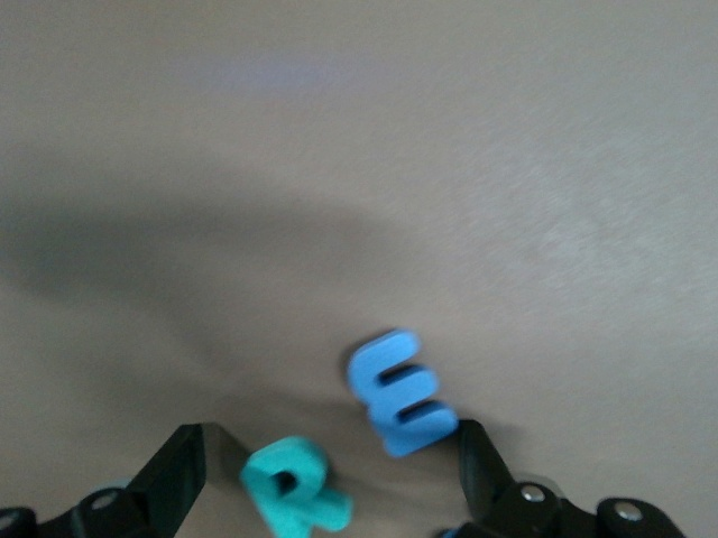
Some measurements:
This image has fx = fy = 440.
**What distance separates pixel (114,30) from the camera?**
approx. 5.6 in

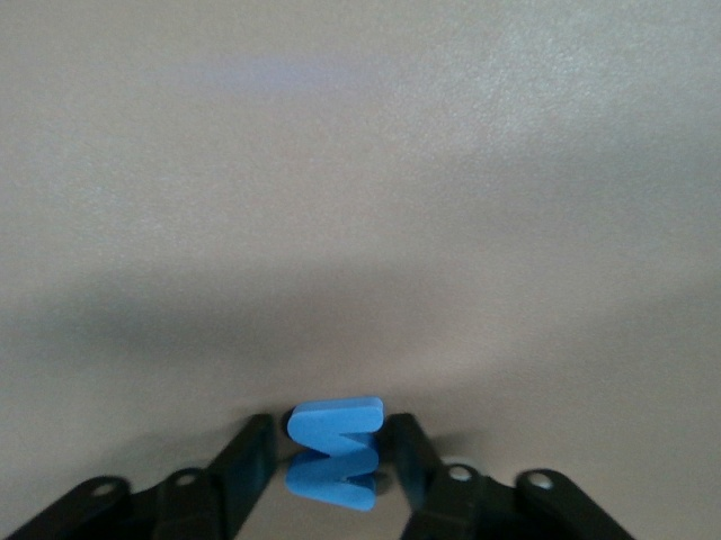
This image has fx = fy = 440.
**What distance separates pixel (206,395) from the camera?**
approx. 6.0 in

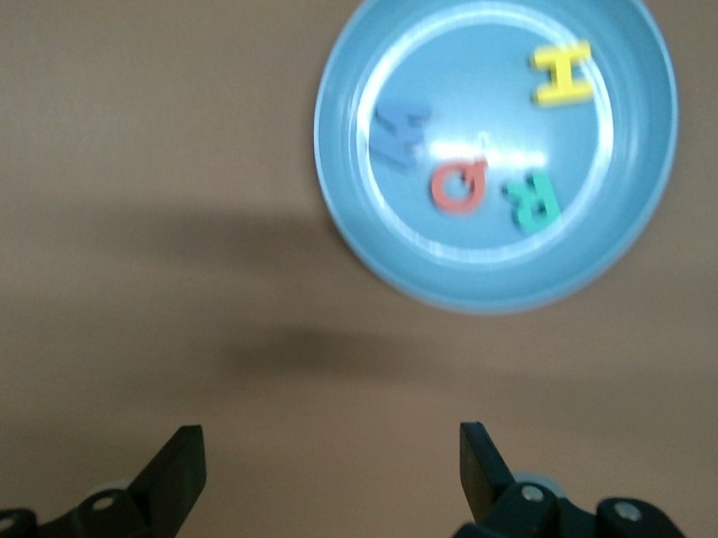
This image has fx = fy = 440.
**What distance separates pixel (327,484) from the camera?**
approx. 11.9 in

